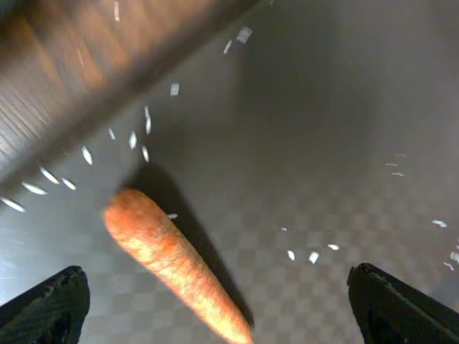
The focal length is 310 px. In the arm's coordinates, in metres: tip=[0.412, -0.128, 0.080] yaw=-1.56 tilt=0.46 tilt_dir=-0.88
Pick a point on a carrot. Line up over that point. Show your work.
Carrot: at (144, 233)
Spot straight below the gripper: (166, 216)
Gap right in the picture ≈ -0.012 m
Gap up in the picture ≈ -0.006 m
Picture right, in the arm's axes = (cos(yaw), sin(yaw)) = (cos(-1.56), sin(-1.56)) = (0.011, -1.000)
Picture up, in the arm's axes = (-sin(yaw), cos(yaw)) = (1.000, 0.011)
Move = gap right * picture right + gap up * picture up = -0.012 * (0.011, -1.000) + (-0.006) * (1.000, 0.011) = (-0.006, 0.012) m
New position = tip + move = (0.412, -0.128) + (-0.006, 0.012) = (0.406, -0.116) m
Length of the move = sqrt((-0.006)^2 + 0.012^2) = 0.013 m
Already lined up (within 0.02 m)? 0.013 < 0.02, so yes
